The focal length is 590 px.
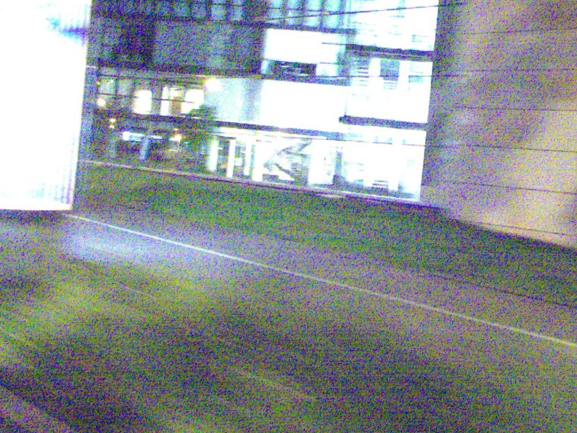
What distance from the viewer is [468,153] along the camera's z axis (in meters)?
13.3

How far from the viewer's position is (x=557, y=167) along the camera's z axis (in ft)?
39.0

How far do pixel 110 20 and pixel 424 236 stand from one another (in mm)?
41375

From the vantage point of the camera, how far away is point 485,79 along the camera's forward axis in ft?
42.5

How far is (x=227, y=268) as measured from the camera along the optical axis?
7744 millimetres

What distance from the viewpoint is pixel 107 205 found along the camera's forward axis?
13231 mm

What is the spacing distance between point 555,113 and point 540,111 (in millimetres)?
353

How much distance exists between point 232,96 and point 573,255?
34.7 m

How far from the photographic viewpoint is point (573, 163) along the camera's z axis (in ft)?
38.1

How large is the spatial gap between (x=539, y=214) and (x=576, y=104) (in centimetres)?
241

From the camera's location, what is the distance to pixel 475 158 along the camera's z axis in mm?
13176

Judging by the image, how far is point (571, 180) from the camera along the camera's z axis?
11.6 metres

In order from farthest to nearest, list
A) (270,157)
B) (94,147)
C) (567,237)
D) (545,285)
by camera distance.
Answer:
1. (94,147)
2. (270,157)
3. (567,237)
4. (545,285)

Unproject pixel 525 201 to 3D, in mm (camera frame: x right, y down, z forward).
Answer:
(5249, -314, 12340)

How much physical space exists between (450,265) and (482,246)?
0.92 meters

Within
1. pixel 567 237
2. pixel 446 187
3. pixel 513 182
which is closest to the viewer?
pixel 567 237

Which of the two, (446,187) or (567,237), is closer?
(567,237)

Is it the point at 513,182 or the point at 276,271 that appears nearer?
the point at 276,271

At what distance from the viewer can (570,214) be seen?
38.3 feet

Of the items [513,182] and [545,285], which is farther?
[513,182]

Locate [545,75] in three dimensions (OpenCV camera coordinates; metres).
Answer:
(5.63, -2.99, 12.03)

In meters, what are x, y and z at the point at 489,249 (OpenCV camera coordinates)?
(3.14, 0.51, 8.86)

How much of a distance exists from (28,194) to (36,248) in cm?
50
